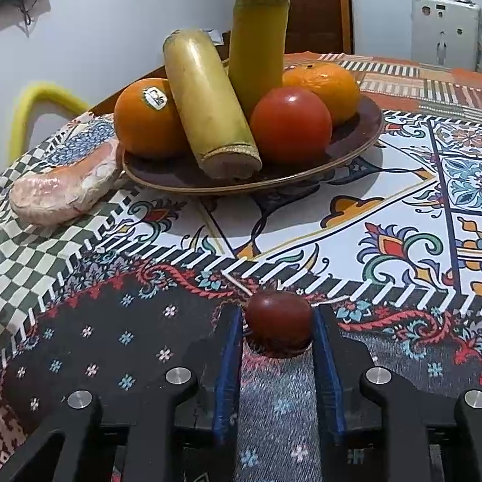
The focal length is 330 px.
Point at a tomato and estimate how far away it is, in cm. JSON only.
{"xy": [290, 120], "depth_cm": 17.0}
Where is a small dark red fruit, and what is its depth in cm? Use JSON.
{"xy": [279, 318], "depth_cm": 11.4}
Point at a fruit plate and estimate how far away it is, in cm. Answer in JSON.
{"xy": [179, 175], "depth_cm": 20.7}
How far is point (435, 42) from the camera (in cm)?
129.2
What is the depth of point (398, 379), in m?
0.074
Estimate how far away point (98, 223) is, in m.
0.202
